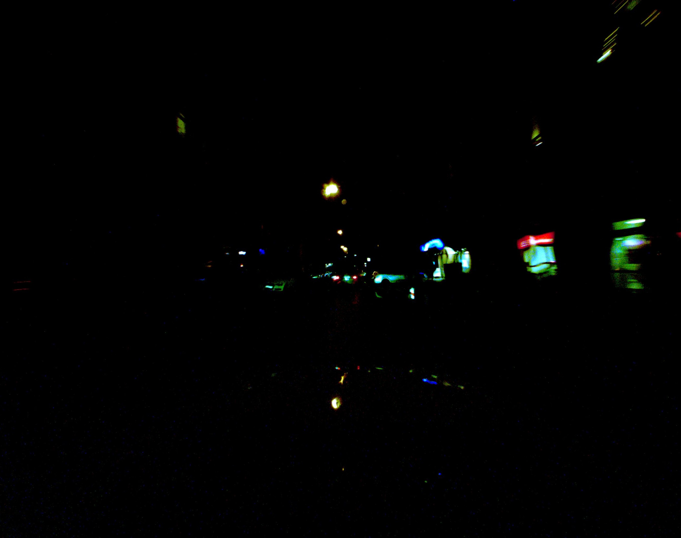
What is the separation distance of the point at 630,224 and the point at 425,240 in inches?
1272

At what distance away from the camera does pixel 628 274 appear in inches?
412

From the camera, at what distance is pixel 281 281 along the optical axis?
58.6ft

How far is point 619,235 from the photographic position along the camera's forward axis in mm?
10106

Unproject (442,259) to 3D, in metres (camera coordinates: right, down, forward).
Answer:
(10.18, -0.84, 26.80)

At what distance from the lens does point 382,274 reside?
71.3 ft

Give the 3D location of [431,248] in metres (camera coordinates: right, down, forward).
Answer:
(11.05, -2.34, 32.65)

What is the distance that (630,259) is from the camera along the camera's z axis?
10.0 meters

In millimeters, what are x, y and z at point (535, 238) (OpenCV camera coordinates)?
(10840, -1638, 14496)

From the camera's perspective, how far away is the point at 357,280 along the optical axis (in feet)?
69.0

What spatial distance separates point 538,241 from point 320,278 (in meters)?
30.9

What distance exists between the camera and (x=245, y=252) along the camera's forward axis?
21320 mm

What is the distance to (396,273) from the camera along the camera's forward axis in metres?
21.7

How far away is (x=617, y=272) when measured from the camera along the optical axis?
401 inches
